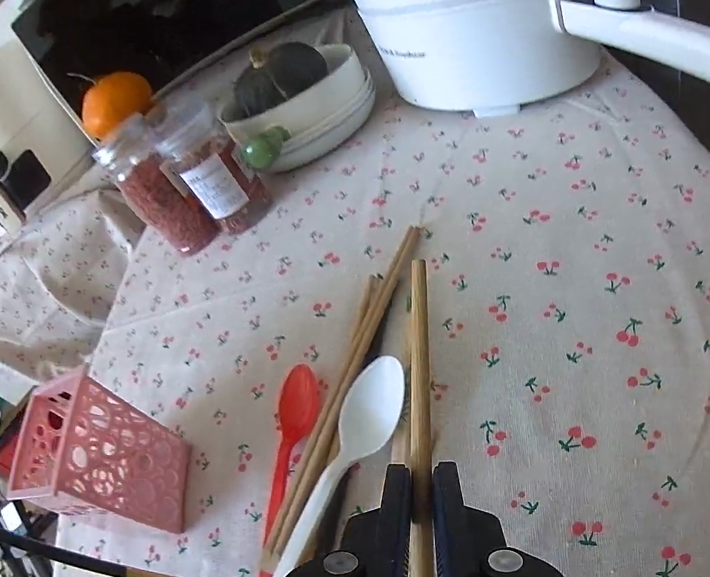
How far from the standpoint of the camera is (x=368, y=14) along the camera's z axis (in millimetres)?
344

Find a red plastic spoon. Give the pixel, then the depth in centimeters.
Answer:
[293,408], 25.0 centimeters

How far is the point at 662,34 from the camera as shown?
20.2cm

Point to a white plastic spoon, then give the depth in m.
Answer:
(363, 415), 0.222 m

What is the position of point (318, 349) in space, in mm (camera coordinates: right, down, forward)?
(-23, 39, 280)

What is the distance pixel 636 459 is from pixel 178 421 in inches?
11.62

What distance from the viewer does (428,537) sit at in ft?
0.349

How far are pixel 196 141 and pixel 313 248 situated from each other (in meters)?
0.139

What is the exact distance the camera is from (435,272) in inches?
10.97

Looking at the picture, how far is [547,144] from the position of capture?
0.316m

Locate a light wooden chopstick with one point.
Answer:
(419,362)

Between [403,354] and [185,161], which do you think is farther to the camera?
[185,161]

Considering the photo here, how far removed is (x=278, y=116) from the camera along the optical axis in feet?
1.234

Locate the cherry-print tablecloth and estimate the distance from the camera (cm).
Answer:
[635, 290], 20.9 cm

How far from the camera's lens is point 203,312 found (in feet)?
1.170

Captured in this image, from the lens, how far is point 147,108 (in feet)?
1.380

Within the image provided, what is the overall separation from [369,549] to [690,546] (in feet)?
0.497

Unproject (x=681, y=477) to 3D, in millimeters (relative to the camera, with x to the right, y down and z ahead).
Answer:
(141, 78, 140)

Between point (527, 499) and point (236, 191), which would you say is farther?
point (236, 191)

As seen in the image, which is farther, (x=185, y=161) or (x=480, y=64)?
(x=185, y=161)

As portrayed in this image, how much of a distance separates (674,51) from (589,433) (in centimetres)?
25.0
